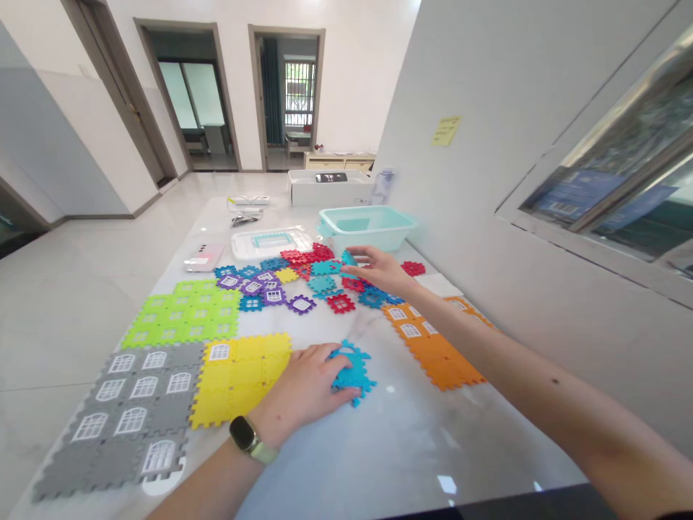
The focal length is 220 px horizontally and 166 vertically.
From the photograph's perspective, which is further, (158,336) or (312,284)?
(312,284)

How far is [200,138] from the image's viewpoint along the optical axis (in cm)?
453.2

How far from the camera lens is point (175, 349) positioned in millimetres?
338

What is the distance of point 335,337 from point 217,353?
20.9 centimetres

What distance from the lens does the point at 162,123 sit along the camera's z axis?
2.39 metres

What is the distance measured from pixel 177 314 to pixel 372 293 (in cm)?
41.7

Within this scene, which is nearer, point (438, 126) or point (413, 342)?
point (413, 342)

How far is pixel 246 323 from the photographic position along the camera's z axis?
0.41 metres

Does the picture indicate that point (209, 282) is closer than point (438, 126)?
Yes

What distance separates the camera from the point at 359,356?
0.39m

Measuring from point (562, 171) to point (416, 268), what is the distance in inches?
13.56

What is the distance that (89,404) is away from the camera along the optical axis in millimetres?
251

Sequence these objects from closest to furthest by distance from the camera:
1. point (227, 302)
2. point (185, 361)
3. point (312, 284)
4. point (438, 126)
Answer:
1. point (185, 361)
2. point (227, 302)
3. point (312, 284)
4. point (438, 126)

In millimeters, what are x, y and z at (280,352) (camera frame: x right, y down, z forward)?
(-113, 209, 370)

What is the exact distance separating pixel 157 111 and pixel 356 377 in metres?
3.93

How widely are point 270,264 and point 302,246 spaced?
0.14 meters

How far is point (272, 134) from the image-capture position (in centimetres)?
592.1

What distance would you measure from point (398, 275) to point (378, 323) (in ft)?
0.51

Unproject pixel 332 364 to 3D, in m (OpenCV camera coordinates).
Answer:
(-0.022, 0.196, 0.320)

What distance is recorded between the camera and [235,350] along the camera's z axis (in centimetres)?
35.7

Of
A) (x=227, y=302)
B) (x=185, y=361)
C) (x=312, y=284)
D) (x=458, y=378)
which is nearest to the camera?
(x=185, y=361)

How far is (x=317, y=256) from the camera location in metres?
0.60

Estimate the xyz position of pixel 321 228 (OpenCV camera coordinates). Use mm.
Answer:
(-74, -120, 634)
